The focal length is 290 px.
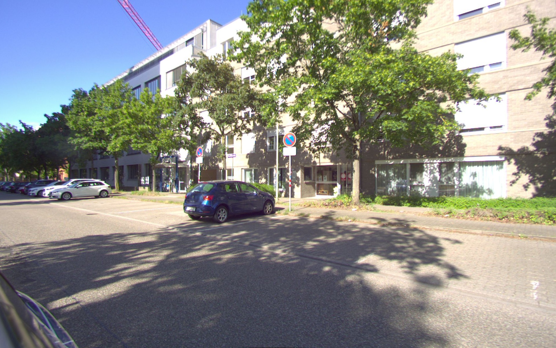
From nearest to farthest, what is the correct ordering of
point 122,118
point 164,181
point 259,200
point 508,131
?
point 259,200 → point 508,131 → point 122,118 → point 164,181

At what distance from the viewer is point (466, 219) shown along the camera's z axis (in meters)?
9.01

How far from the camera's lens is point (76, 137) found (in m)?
28.3

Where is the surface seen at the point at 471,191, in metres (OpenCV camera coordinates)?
(10.00, 0.91, 14.64)

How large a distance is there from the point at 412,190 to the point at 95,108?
28846 mm

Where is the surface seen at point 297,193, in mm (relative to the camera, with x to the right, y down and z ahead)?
(1764, 1454, 21382)

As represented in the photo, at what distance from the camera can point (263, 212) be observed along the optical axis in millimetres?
11582

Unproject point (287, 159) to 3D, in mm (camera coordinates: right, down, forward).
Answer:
(1020, -963, 21956)

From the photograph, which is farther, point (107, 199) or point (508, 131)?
point (107, 199)

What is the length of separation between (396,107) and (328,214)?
5556mm

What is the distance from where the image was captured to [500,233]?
23.4 ft

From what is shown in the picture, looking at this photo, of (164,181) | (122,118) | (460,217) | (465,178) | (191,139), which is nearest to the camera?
(460,217)

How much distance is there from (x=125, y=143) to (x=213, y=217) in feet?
52.2

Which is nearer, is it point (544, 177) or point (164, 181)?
point (544, 177)

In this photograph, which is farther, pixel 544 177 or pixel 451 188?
pixel 451 188

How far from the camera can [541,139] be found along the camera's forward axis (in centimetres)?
1262

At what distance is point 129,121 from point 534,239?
22769 mm

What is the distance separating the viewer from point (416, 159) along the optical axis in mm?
16066

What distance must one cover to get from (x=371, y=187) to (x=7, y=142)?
66953 mm

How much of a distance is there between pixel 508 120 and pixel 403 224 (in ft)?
30.2

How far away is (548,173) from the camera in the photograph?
1249cm

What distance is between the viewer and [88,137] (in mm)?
27854

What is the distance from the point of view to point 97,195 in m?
23.9
